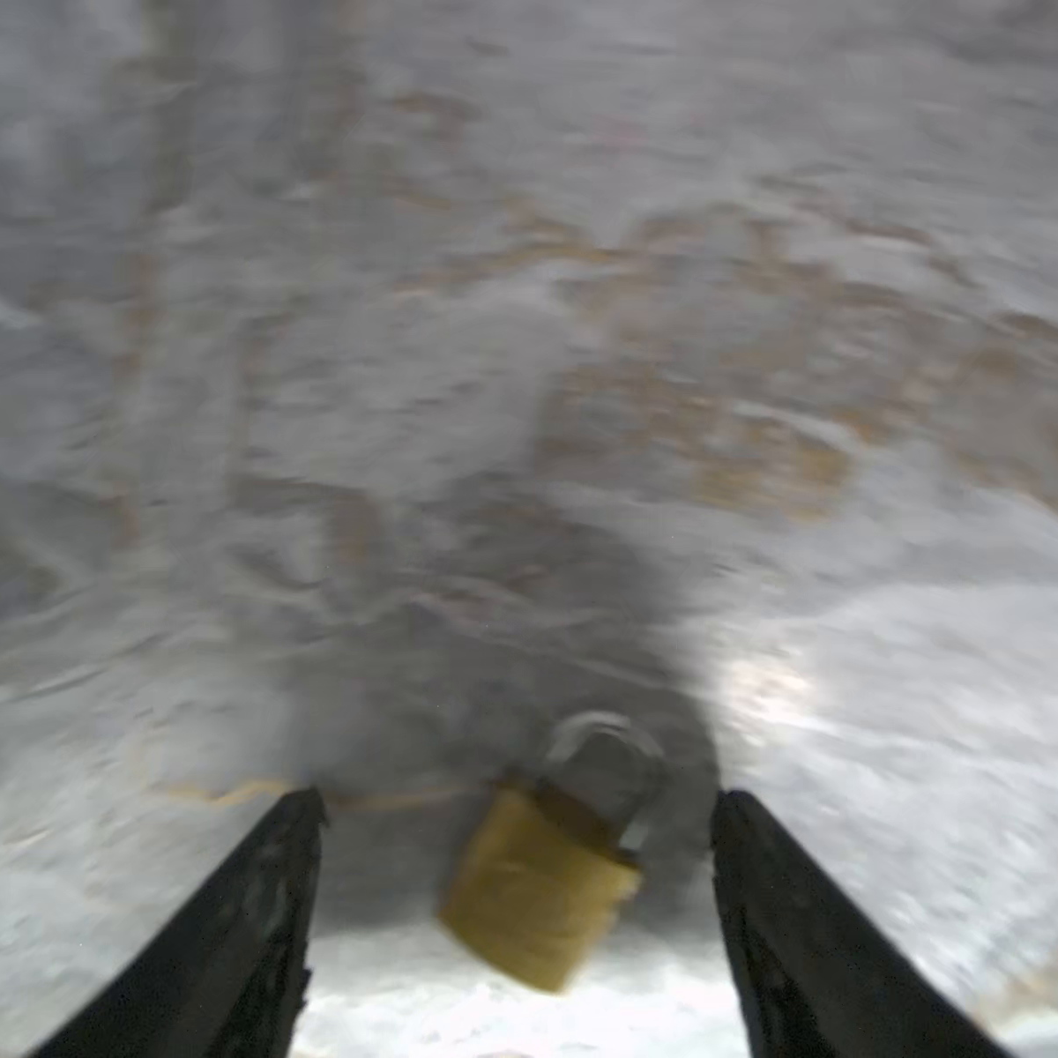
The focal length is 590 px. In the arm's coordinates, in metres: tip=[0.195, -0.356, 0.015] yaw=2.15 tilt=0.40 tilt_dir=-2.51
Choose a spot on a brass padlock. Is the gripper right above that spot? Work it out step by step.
Brass padlock: pixel (536, 893)
Spot straight below the gripper: (516, 836)
Offset right in the picture ≈ 0.003 m
Offset up in the picture ≈ -0.008 m
Picture right, in the arm's axes = (cos(yaw), sin(yaw)) = (cos(2.15), sin(2.15)) = (-0.547, 0.837)
Picture up, in the arm's axes = (-sin(yaw), cos(yaw)) = (-0.837, -0.547)
Move = offset right × picture right + offset up × picture up = 0.003 × (-0.547, 0.837) + (-0.008) × (-0.837, -0.547) = (0.005, 0.007) m
Target = tip + move = (0.195, -0.356) + (0.005, 0.007) = (0.200, -0.349) m
Distance to move = √(0.005² + 0.007²) = 0.009 m
Lined up (within 0.02 m)? 0.009 < 0.02, so yes
